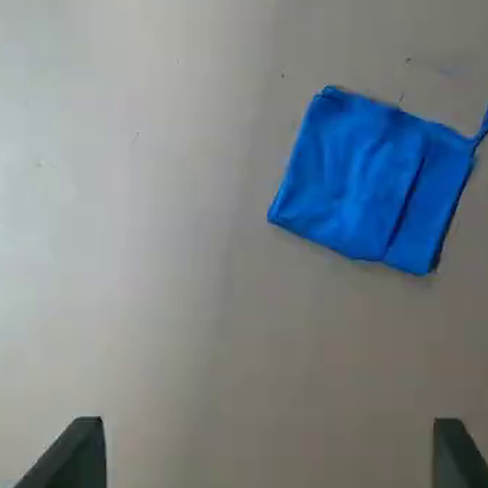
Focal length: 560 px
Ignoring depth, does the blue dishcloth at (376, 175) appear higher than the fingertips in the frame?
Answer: Yes
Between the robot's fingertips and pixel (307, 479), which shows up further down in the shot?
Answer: Pixel (307, 479)
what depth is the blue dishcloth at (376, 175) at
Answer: 54.5 centimeters
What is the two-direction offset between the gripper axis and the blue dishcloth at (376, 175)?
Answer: Right: 7.9 centimeters and up: 6.1 centimeters
